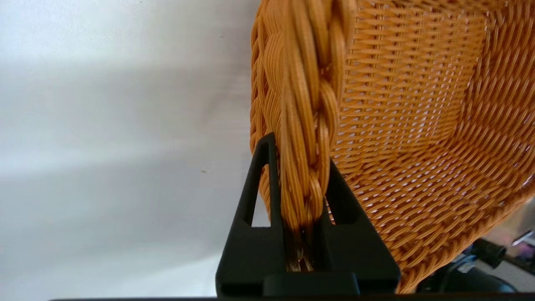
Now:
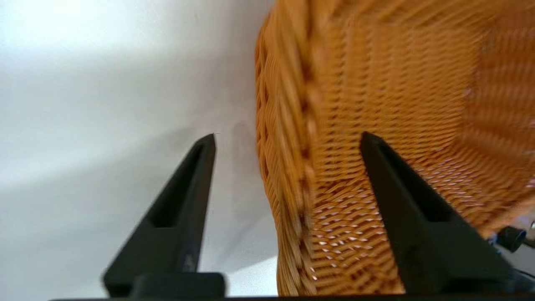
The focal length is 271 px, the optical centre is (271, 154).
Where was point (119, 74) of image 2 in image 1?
[150, 70]
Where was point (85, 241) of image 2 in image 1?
[108, 216]
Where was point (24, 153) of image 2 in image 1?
[66, 133]
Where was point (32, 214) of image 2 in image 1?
[67, 187]
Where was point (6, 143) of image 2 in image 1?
[53, 123]
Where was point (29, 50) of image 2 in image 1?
[79, 46]
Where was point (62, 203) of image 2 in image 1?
[92, 180]
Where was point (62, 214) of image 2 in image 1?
[91, 189]
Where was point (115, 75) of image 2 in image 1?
[147, 70]
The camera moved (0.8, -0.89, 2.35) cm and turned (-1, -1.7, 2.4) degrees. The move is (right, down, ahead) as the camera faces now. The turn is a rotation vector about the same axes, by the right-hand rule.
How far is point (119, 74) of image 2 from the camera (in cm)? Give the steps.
Match in image 1: (150, 70)
Lens distortion: small
Corrected for the turn = (150, 70) rotated by (1, 1.7, -2.4) degrees = (155, 71)
Parallax in x = 155 - 119 = 36 px
Pixels from centre = 155 - 271 = -116 px
Depth = (focal length × move right - pixels from centre × move ahead) / parallax = (271 × 0.8 - (-116) × 2.35) / 36 = (216.8 - (-272.6)) / 36 = 489.4 / 36 = 13.6 cm
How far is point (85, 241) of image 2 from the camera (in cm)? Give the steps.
Match in image 1: (108, 216)
Lens distortion: small
Corrected for the turn = (108, 216) rotated by (1, 1.7, -2.4) degrees = (122, 216)
Parallax in x = 122 - 85 = 37 px
Pixels from centre = 122 - 271 = -149 px
Depth = (focal length × move right - pixels from centre × move ahead) / parallax = (271 × 0.8 - (-149) × 2.35) / 37 = (216.8 - (-350.15)) / 37 = 566.95 / 37 = 15.3 cm
